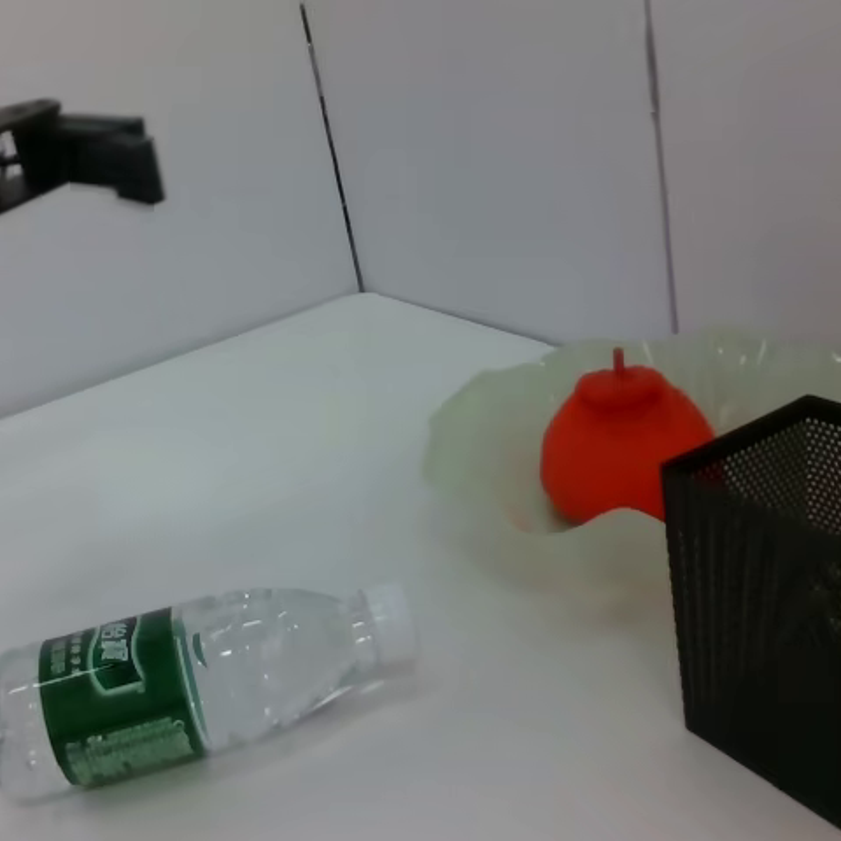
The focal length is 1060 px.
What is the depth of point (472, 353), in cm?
80.1
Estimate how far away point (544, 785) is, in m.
0.383
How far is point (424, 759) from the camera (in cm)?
40.9
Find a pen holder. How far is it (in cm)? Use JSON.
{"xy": [736, 524], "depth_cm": 32.9}
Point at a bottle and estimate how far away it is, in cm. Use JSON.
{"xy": [121, 699], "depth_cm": 40.7}
